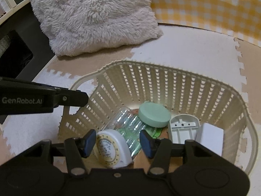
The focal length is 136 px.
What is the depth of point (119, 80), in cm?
20.3
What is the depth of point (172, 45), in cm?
31.4
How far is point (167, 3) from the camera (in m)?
0.31
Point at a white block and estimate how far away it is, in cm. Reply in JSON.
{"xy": [210, 136], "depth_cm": 13.1}
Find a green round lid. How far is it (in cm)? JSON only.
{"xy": [154, 114], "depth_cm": 18.5}
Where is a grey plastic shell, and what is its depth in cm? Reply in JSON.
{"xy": [183, 129], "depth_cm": 17.3}
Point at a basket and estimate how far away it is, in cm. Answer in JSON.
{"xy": [170, 83], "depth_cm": 16.7}
